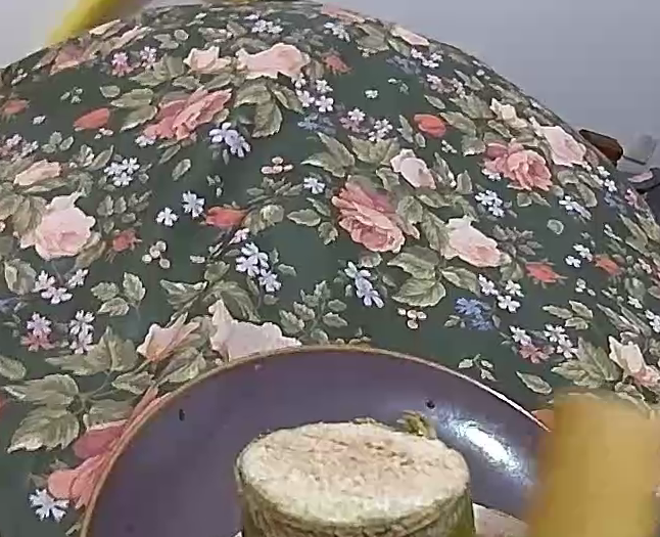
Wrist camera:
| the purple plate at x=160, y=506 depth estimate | 0.186 metres |
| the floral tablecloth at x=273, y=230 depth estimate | 0.336 metres |
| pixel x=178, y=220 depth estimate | 0.338 metres |
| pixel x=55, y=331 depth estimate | 0.278 metres |
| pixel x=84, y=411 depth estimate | 0.231 metres |
